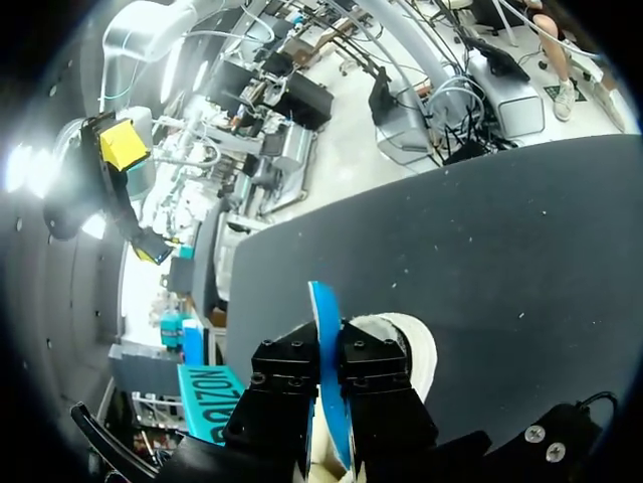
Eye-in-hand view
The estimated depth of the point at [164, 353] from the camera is 1.1 m.
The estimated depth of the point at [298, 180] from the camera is 1.8 m.
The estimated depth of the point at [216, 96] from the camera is 1.5 m.
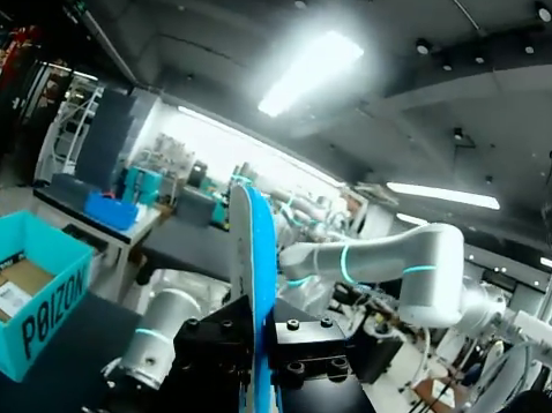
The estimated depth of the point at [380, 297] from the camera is 2.1 m.
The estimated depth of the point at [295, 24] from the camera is 2.3 m.
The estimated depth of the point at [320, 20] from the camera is 2.1 m.
